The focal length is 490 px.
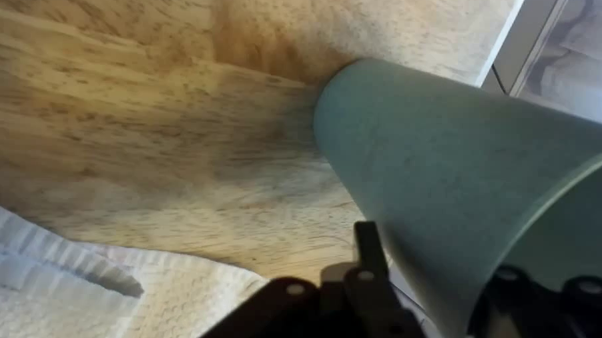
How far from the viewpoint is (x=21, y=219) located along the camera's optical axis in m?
0.178

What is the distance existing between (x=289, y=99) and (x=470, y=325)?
5.30 inches

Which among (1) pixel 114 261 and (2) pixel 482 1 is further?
(2) pixel 482 1

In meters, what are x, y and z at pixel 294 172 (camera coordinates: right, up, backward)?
(-0.003, -0.002, -0.255)

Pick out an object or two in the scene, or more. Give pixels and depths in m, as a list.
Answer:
- cup (439, 141): 0.153 m

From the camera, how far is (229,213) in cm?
24.1

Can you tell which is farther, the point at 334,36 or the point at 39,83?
the point at 334,36

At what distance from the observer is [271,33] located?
0.206 metres

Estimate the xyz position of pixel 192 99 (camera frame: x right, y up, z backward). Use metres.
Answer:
(-0.043, 0.028, -0.199)

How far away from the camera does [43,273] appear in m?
0.188

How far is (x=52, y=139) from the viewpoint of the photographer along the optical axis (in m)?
0.174

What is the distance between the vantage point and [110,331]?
0.215 meters

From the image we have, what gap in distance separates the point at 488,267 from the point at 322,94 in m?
0.137

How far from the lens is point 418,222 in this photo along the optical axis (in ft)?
0.484

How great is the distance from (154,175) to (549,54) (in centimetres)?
176.6

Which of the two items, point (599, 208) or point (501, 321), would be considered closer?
point (501, 321)

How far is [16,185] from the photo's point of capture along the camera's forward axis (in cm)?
17.4

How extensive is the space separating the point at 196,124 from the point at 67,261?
7.4 cm
